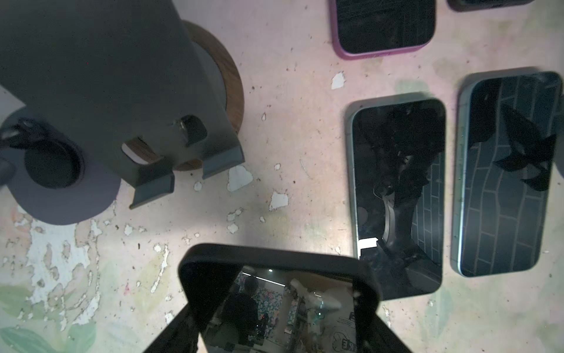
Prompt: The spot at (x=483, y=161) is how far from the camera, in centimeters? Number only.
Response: 15.5

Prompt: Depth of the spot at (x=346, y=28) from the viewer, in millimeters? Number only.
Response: 137

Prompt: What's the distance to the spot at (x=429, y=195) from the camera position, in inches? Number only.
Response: 6.2

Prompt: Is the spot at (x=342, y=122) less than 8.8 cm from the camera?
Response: no

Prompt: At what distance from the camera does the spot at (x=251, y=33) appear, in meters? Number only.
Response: 0.140

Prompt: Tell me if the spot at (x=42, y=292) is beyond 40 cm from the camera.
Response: no

